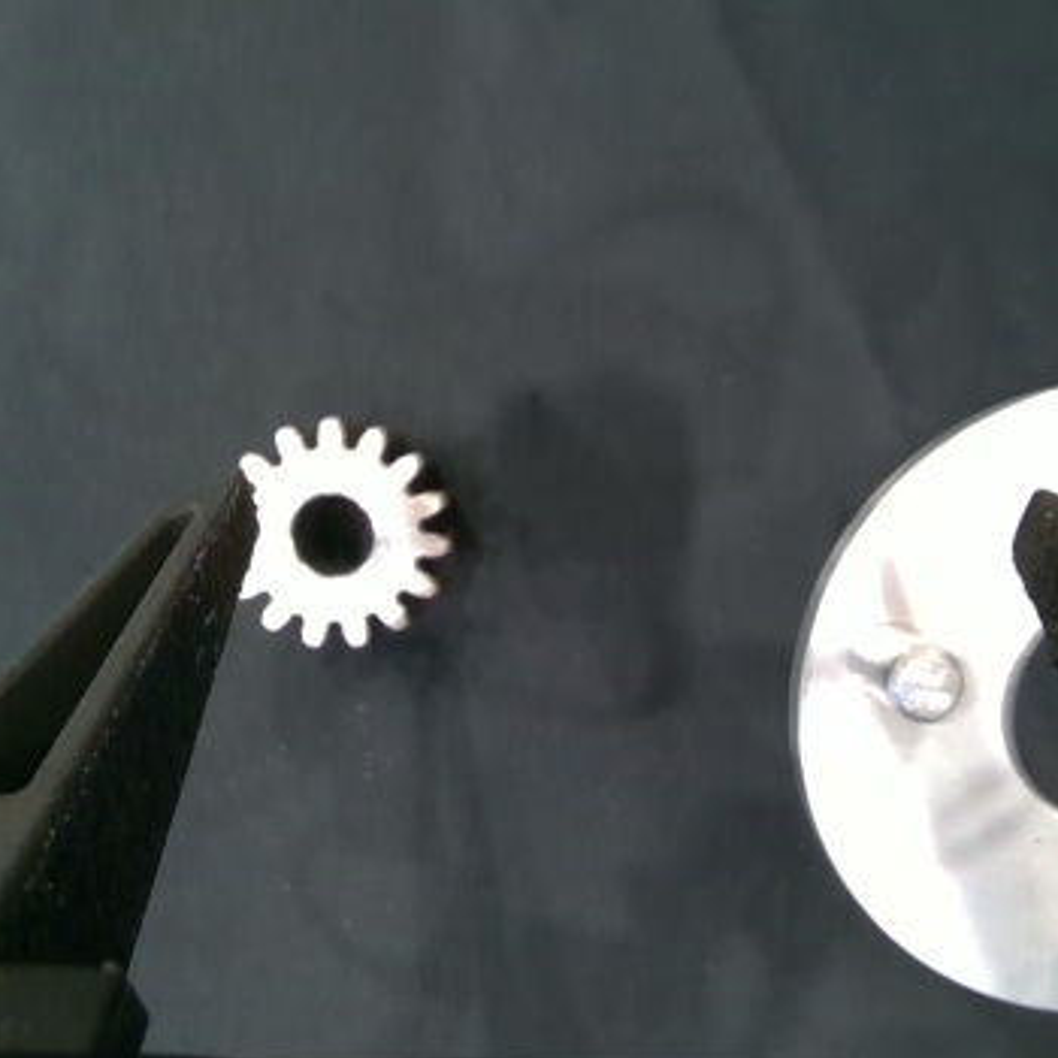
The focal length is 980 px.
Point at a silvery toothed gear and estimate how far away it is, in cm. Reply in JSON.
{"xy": [346, 542], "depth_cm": 19.5}
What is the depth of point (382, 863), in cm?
21.3
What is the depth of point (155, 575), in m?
0.10
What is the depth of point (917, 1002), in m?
0.22
